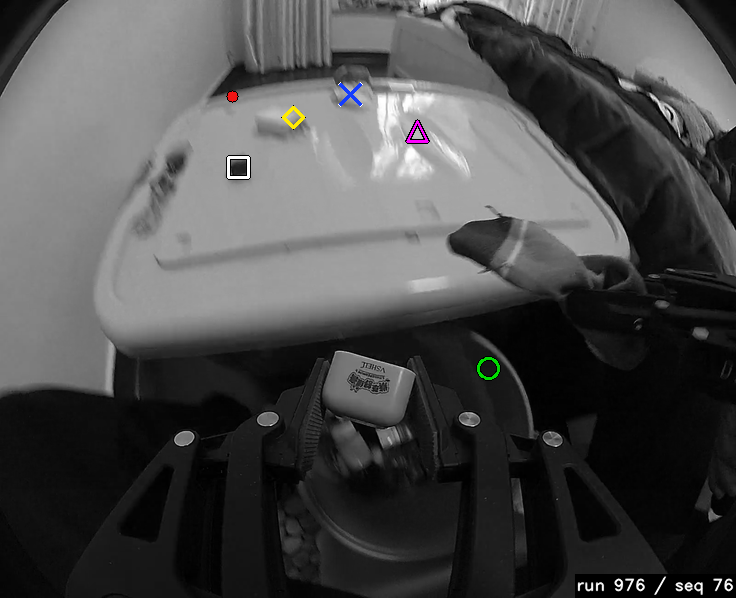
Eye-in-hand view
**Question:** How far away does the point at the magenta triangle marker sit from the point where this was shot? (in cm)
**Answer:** Approximately 32.0 cm.

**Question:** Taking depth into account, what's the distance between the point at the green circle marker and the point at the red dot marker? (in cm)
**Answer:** Close to 56.0 cm.

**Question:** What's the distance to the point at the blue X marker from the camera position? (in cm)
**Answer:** It's about 32.7 cm away.

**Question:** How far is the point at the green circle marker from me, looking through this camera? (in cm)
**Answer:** 28.3 cm from the camera.

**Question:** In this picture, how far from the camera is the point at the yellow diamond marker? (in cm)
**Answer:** The point at the yellow diamond marker sits about 27.9 cm away.

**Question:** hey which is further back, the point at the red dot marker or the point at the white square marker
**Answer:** Farther: the point at the red dot marker

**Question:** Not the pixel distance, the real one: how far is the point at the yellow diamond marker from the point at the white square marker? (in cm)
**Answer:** approx 10.2 cm

